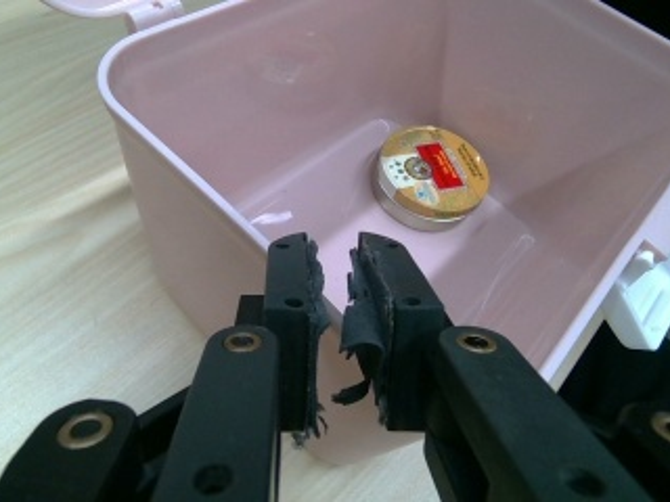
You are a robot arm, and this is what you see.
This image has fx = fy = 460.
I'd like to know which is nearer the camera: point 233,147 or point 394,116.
Point 233,147.

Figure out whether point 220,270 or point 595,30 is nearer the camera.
Point 220,270.

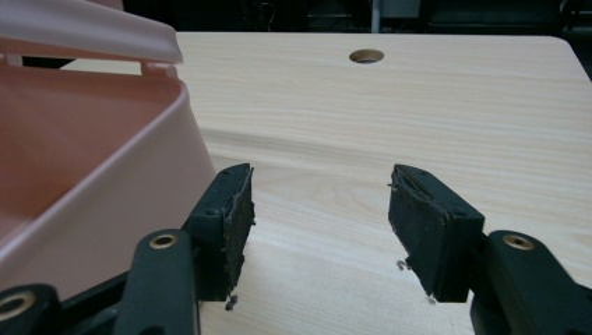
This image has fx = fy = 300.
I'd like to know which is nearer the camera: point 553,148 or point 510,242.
Point 510,242.

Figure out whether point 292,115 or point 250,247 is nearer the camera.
Point 250,247.

